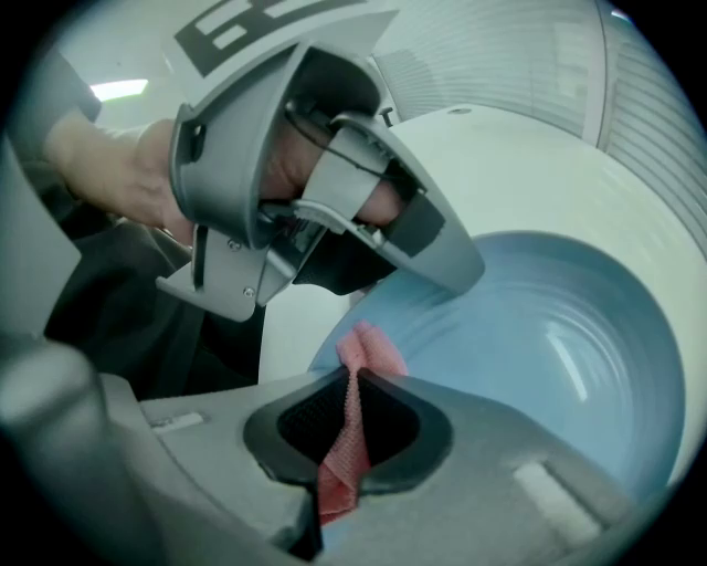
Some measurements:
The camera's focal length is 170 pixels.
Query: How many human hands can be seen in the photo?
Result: One
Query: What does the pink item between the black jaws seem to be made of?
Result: Textured fabric
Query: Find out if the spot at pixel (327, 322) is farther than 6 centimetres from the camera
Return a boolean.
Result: true
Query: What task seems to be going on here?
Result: Someone seems to be using grippers to wipe a blue dish with a cloth.
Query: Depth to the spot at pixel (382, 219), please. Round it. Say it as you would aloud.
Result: eight centimetres
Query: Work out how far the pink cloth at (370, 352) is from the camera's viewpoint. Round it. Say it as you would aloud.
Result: ten centimetres
